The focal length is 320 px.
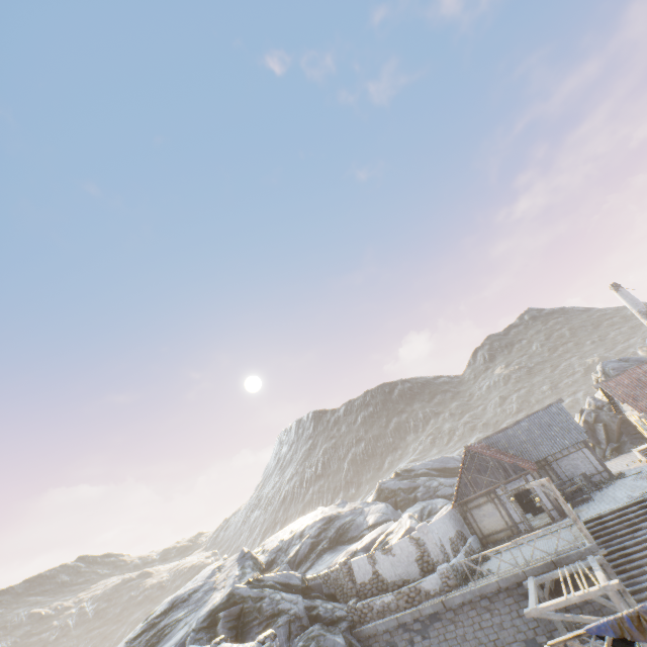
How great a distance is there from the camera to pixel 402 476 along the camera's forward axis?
42844 millimetres

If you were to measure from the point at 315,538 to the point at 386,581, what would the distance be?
1279 cm

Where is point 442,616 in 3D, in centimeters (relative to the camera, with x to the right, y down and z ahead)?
(628, 1548, 1711)

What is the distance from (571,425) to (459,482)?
10.5 meters

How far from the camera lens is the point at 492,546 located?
21.1m

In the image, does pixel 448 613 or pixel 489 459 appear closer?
pixel 448 613

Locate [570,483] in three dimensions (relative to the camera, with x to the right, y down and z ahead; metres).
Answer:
(17.33, 11.24, 22.69)

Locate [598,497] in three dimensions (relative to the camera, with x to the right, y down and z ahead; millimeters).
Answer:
(17736, 11228, 20828)

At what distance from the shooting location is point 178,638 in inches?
819

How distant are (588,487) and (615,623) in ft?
66.4

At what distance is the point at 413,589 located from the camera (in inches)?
718

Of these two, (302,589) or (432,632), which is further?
(302,589)

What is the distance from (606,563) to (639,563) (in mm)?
2343

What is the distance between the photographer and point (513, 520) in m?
21.3

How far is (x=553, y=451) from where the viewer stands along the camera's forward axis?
24.8 meters

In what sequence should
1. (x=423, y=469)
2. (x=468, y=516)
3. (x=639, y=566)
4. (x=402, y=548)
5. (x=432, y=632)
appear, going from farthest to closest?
(x=423, y=469)
(x=468, y=516)
(x=402, y=548)
(x=432, y=632)
(x=639, y=566)

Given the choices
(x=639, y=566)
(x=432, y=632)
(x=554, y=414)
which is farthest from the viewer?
(x=554, y=414)

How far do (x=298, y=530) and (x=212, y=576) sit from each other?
9.28m

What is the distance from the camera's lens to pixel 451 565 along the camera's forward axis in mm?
18266

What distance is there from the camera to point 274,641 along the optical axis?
11602mm

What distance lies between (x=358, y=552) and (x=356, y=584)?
18.6 feet

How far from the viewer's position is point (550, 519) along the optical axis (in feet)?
66.9

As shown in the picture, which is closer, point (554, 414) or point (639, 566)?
point (639, 566)
